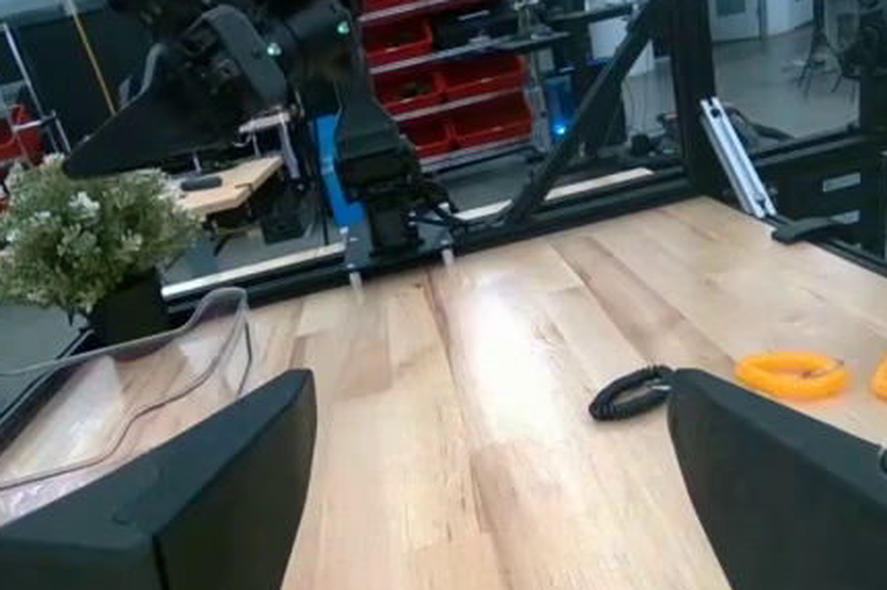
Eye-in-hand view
Q: Which half of the picture would contain the black spring keychain at (634, 393), right or left, after a flip that keeps the top and bottom edges where they are?
A: left
Q: Say the black spring keychain at (634, 393) is blown leftward. Does it drift toward the edge or the middle of the image?
A: the middle
